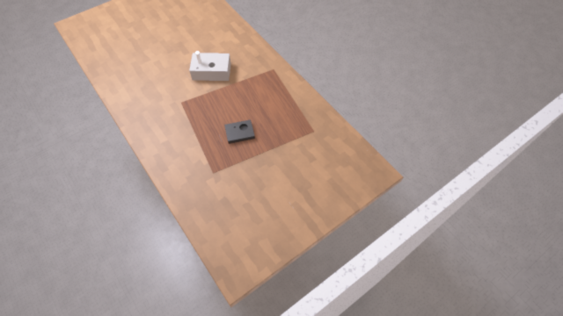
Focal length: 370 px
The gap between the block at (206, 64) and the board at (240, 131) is 0.176 m.
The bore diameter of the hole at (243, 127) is 0.025 m.
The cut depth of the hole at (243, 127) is 0.011 m.
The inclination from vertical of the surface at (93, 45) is 90 deg.
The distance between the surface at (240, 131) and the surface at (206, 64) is 0.261 m.
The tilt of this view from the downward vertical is 30 deg.
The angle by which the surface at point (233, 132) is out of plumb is 89 deg.
